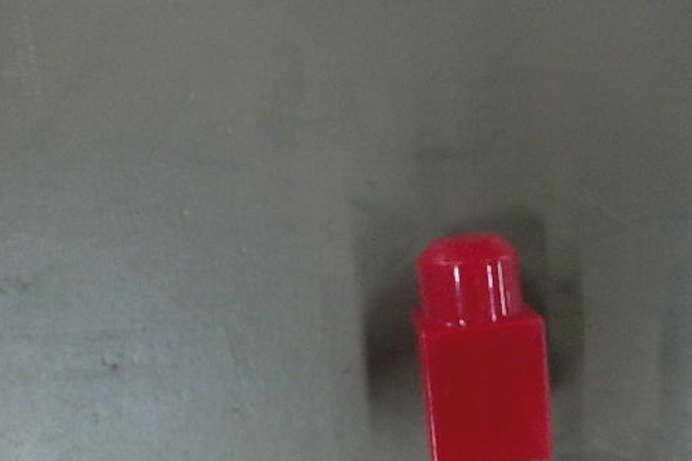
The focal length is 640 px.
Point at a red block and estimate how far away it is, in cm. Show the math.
Pixel: (480, 336)
Edge pixels: (421, 357), (546, 342)
Apparent span = sqrt((546 - 421)^2 + (357 - 342)^2) = 126 px
True span ≈ 3.1 cm
Depth = focal length * true span / apparent span = 640 * 3.1 / 126 = 15.7 cm
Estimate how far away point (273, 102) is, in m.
0.175
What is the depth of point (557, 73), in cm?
17.7
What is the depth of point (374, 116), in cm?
17.7
